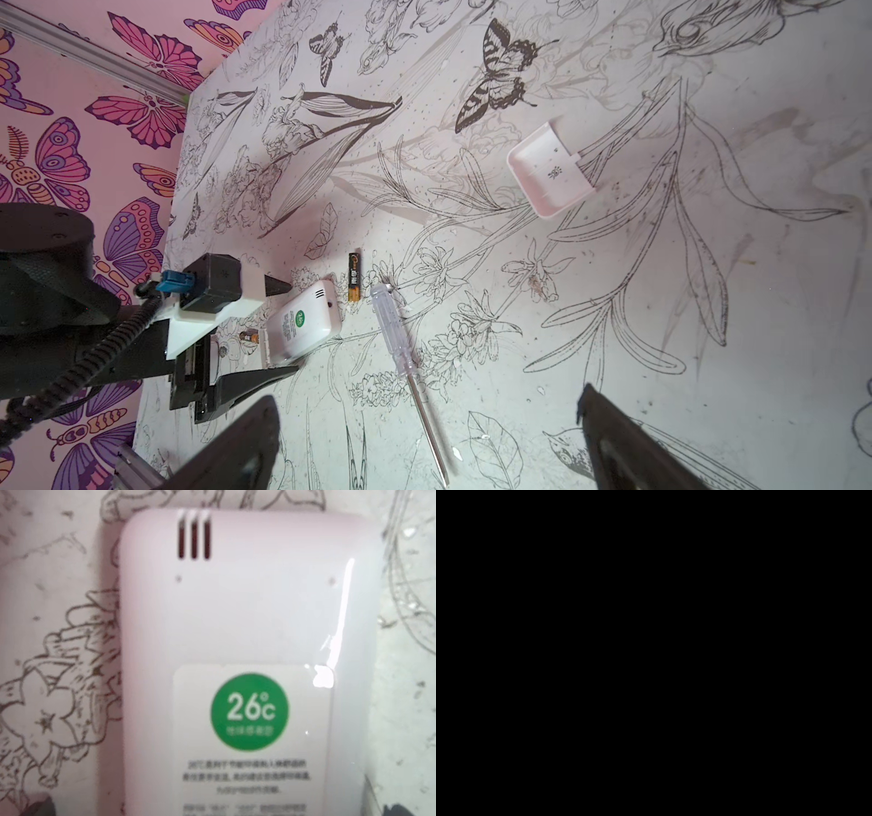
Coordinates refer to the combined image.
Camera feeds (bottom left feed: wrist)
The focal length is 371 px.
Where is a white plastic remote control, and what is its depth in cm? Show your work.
Position in the image: (245, 636)
Edge pixels: (123, 729), (366, 729)
Span in pixels = 366 - 123 = 243 px
Real span ≈ 5.1 cm
Distance = focal length * real span / span in pixels = 371 * 5.1 / 243 = 7.8 cm
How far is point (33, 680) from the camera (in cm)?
9.0
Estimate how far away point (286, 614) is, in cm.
7.3
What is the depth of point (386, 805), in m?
0.092
